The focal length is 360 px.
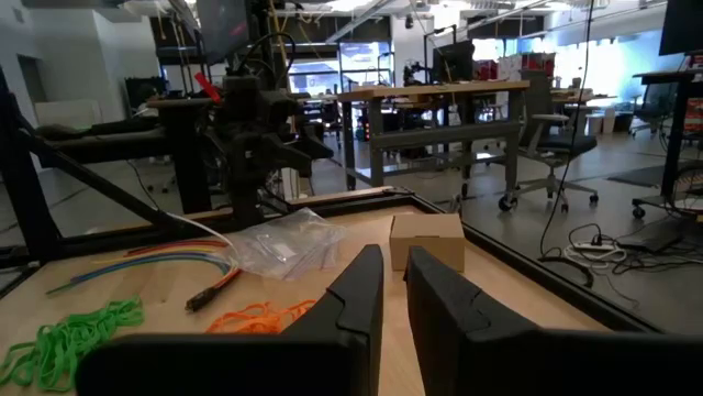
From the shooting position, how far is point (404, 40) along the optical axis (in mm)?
5614

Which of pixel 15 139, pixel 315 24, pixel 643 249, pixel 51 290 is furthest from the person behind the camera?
pixel 315 24

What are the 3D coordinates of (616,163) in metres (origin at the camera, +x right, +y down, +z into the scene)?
(3.074, -0.429, 4.145)

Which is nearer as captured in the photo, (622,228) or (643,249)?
(643,249)

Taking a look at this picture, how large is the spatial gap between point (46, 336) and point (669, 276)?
8.201ft

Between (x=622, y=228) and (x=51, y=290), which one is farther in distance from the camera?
(x=622, y=228)

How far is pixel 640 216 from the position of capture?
106.60 inches

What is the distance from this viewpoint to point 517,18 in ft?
18.253

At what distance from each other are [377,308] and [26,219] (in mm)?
785

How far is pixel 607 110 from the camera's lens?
17.560 ft

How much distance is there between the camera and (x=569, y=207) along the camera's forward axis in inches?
118.86

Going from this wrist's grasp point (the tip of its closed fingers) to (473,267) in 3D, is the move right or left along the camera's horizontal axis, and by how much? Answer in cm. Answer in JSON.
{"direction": "right", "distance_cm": 16.1}

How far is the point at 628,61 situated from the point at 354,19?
4.102 meters

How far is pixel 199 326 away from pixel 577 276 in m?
2.070

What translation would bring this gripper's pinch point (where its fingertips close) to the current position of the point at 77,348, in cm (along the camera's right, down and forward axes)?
(-29.2, 13.2, 24.9)

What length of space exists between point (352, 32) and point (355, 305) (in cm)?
594.5

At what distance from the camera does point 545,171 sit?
11.903ft

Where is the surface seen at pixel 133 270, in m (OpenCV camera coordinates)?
(-0.355, 0.112, 0.567)

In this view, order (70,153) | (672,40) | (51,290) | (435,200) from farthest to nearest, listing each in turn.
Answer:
1. (435,200)
2. (672,40)
3. (70,153)
4. (51,290)

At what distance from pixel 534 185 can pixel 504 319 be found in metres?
3.573

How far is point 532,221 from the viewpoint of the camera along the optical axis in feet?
9.051

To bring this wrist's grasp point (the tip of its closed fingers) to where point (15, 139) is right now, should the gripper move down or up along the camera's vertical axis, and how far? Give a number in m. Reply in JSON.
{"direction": "up", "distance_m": 0.119}

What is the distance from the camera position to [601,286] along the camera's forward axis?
5.995 ft

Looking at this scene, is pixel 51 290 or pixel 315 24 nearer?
pixel 51 290

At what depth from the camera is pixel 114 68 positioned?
5.228 meters

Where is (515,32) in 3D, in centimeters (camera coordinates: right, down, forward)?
(255.0, -265.1, 560.9)

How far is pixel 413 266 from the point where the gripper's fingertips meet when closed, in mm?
18
